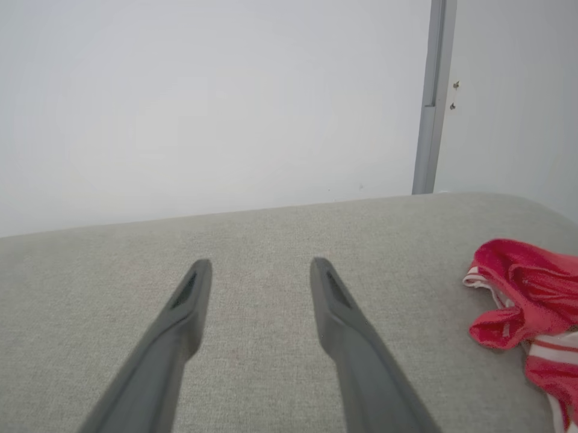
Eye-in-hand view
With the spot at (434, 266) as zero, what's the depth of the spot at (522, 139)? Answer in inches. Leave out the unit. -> 12.3
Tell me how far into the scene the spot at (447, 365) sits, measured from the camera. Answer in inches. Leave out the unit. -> 8.5
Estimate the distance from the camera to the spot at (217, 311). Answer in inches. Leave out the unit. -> 10.5
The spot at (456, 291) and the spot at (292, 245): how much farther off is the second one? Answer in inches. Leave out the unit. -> 3.0
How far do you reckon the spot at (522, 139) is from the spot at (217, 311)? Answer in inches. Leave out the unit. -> 26.5
